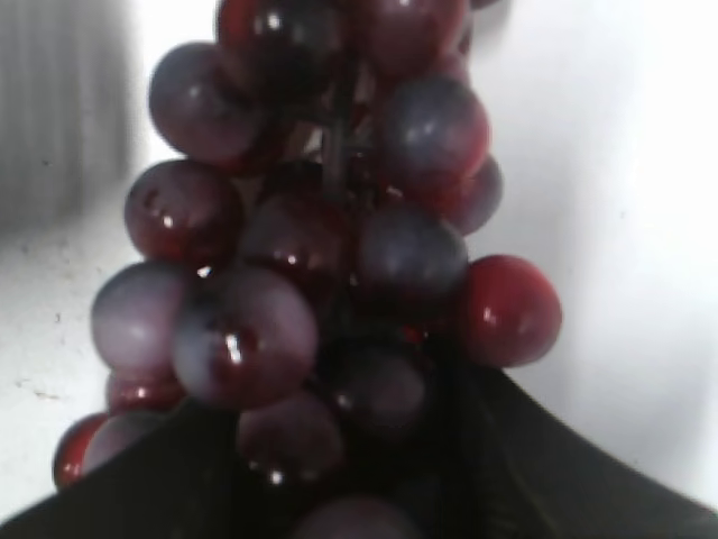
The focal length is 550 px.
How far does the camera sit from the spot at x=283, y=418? Approximately 0.085 m
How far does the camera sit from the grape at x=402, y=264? Approximately 0.089 m
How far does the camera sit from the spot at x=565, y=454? Approximately 0.071 m
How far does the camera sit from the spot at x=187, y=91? Approximately 0.095 m
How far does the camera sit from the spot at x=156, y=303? Approximately 0.086 m
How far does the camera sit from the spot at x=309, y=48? Approximately 0.086 m
